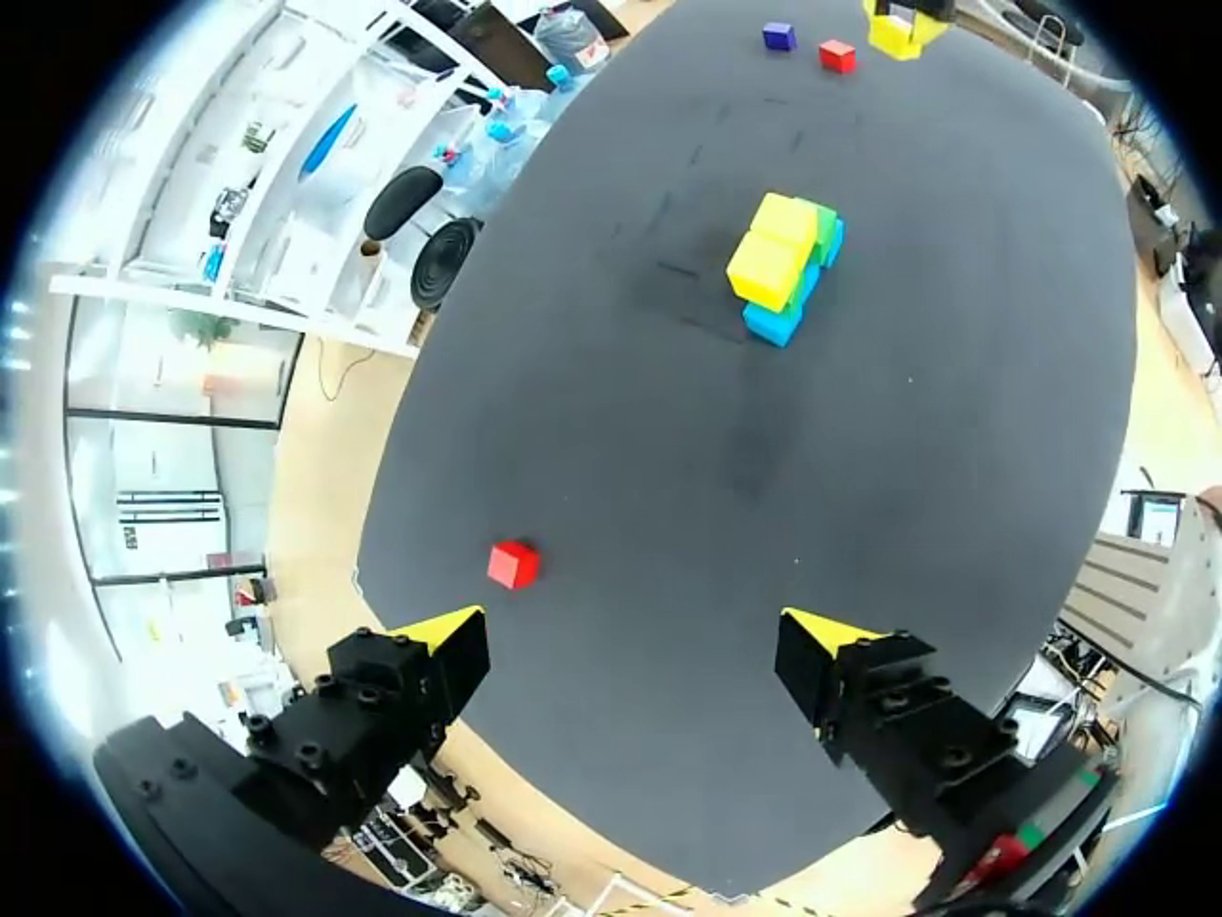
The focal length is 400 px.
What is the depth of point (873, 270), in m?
0.233
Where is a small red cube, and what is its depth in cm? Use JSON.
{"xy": [516, 562], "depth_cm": 31.7}
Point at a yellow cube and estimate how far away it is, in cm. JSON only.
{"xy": [766, 266], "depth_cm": 18.3}
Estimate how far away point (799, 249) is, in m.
0.178
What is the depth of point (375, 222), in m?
0.840
